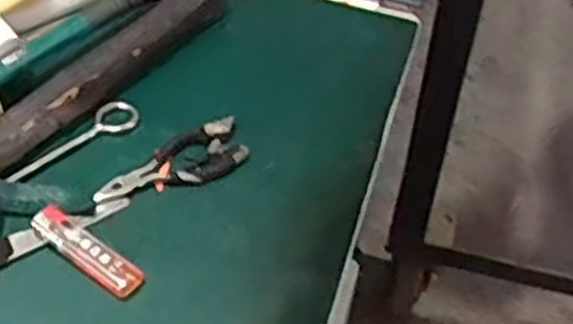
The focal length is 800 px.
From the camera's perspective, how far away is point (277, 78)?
65.1 cm

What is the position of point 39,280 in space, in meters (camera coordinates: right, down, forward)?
(-0.163, 0.078, 0.524)

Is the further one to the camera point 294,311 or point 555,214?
point 555,214

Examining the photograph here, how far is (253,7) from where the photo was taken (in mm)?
698

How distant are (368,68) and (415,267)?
0.69m

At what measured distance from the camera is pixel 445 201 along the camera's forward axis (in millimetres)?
1558

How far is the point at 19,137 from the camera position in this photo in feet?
1.89

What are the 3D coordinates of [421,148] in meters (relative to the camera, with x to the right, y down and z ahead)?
(0.186, -0.019, 1.105)

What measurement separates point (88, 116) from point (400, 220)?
28.08 inches

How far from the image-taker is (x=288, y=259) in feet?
1.77

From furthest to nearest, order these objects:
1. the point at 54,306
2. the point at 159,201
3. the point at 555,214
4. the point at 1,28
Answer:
the point at 555,214
the point at 1,28
the point at 159,201
the point at 54,306

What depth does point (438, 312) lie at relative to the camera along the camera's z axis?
4.363 feet

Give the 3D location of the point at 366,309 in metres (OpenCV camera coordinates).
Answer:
(0.133, 0.246, 1.334)

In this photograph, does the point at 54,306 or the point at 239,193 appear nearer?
the point at 54,306

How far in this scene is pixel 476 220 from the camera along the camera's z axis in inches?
60.45

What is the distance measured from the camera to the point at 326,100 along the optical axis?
25.41 inches

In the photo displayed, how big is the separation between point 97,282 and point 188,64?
20.7 centimetres

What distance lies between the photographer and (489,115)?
1.65 metres

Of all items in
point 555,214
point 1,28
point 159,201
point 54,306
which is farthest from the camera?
point 555,214

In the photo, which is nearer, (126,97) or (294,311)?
(294,311)

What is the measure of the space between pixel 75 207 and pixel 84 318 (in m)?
0.09

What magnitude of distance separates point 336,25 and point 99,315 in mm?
329

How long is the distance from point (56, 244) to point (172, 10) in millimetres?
232
